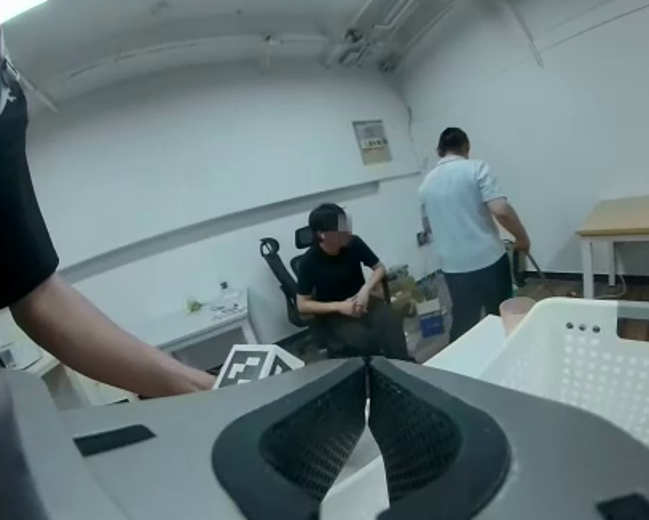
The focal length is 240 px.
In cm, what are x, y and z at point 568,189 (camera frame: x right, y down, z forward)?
(207.9, -59.3, 139.4)

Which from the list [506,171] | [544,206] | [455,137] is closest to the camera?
[455,137]

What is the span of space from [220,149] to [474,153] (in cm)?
267.3

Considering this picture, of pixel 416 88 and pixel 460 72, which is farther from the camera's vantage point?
pixel 416 88

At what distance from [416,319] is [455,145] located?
1625 mm

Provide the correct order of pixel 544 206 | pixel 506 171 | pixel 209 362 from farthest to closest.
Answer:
pixel 209 362
pixel 506 171
pixel 544 206

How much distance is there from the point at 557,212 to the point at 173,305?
3742mm

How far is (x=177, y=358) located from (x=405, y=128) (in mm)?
3781

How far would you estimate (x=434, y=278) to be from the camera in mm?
2986

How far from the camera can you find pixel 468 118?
2.064 meters

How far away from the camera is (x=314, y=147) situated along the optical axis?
2525mm

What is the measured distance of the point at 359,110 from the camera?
264.8 centimetres

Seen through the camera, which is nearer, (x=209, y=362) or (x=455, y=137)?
(x=455, y=137)

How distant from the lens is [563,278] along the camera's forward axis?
164.9 cm

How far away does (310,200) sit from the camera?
8.510 ft

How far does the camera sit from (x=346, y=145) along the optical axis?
263.1 cm

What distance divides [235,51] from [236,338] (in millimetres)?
2980

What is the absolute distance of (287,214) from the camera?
2.537 m

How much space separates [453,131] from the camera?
99.4 centimetres

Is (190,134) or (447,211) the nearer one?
(447,211)

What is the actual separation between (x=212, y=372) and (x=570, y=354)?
9.125 feet

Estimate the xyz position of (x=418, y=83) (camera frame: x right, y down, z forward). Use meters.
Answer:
(1.122, -2.238, 2.450)

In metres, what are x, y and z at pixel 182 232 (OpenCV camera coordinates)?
(-1.388, -0.252, 2.246)
